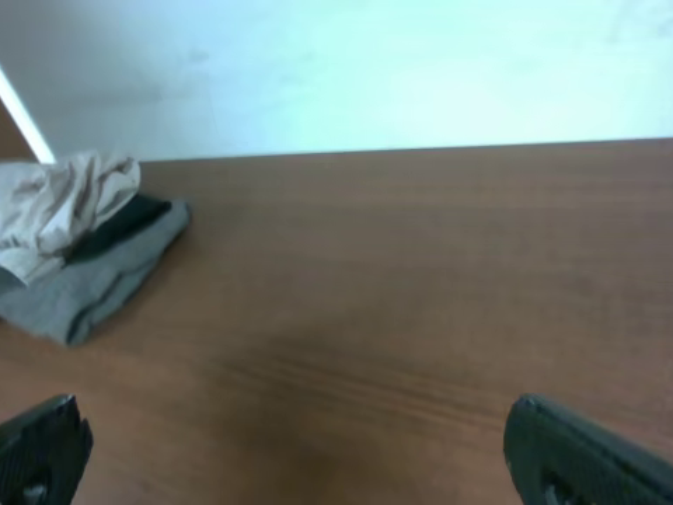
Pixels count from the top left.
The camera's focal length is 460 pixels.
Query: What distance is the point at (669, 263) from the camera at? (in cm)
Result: 39.2 cm
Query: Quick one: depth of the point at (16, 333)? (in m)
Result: 0.502 m
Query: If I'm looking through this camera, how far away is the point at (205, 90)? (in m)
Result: 0.729 m
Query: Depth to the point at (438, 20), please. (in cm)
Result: 54.9 cm
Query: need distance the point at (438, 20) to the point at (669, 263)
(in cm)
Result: 35.7 cm
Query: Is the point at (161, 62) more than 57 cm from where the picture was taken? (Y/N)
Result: Y
